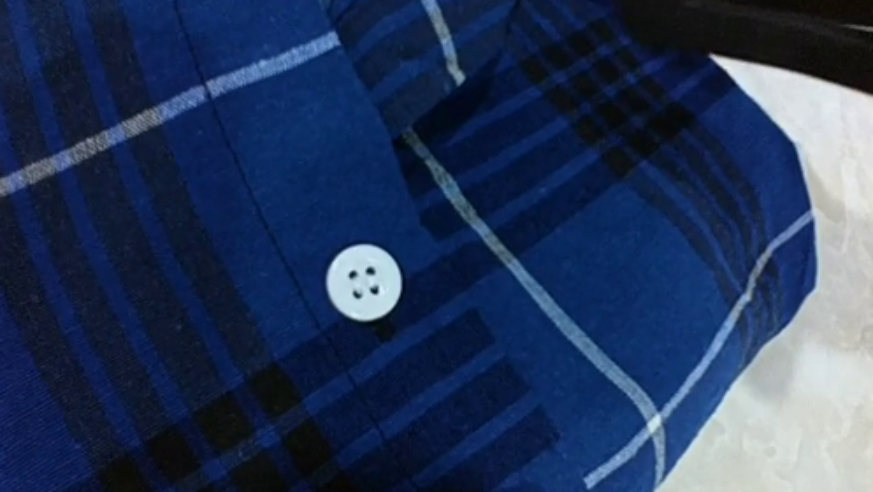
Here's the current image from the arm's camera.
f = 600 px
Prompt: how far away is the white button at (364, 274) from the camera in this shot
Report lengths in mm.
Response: approximately 94 mm

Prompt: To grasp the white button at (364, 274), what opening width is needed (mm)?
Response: approximately 12 mm

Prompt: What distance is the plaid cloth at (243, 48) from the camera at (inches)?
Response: approximately 4 in

